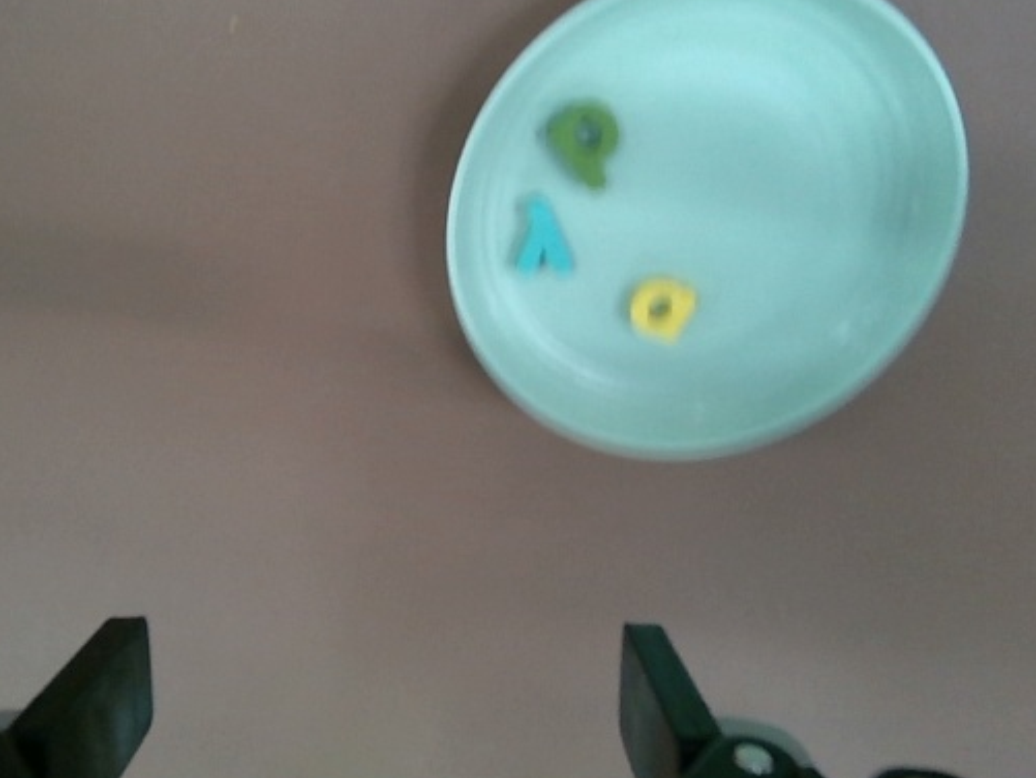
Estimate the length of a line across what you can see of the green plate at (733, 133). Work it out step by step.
Actual size: about 19.9 cm
Opposite edges: (463, 328), (949, 85)
Apparent size = sqrt((949 - 463)^2 + (328 - 85)^2) = 543 px
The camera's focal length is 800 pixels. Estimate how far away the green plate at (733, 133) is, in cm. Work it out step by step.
Distance = focal length * actual size / apparent size = 800 * 19.9 / 543 = 29.3 cm
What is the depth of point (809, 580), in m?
0.420
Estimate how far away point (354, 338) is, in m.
0.360
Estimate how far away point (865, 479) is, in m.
0.390
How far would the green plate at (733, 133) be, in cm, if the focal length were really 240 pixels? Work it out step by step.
Distance = focal length * actual size / apparent size = 240 * 19.9 / 543 = 8.8 cm
